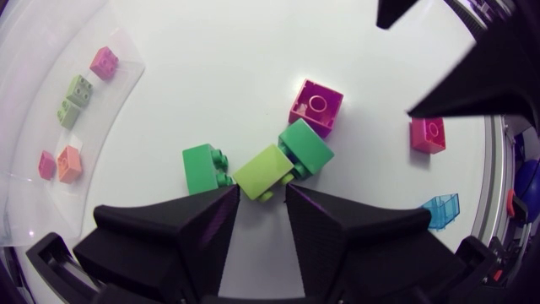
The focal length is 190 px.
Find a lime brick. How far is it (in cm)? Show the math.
Position in the image: (263, 171)
Opposite edges: (244, 191), (287, 158)
Apparent span = √((287 - 244)² + (191 - 158)²) = 54 px
Physical span ≈ 3.1 cm
Depth = focal length × physical span / apparent span = 190 × 3.1 / 54 = 10.9 cm
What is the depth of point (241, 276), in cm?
11.3
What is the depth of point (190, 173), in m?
0.109
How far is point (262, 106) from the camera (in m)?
0.155
